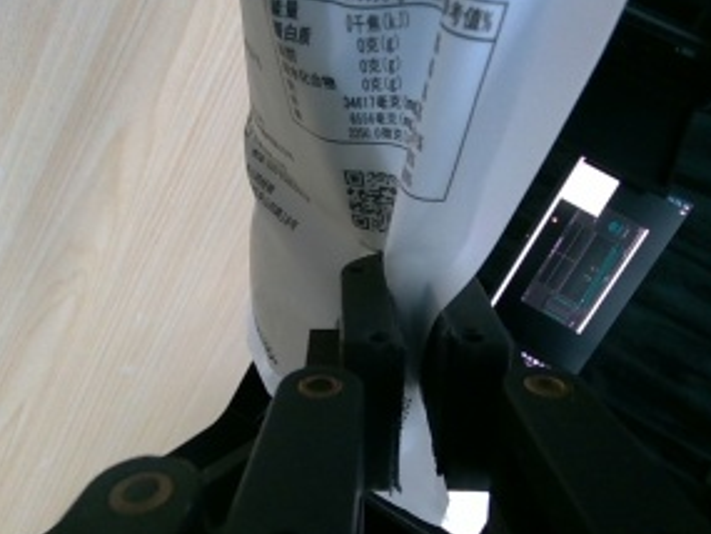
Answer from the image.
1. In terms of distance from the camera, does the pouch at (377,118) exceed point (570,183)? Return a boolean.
False
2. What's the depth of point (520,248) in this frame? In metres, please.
1.626
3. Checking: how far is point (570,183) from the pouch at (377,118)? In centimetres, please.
159.8
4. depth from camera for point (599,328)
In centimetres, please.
159.8
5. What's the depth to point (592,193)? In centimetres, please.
154.7
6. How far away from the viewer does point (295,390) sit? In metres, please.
0.070
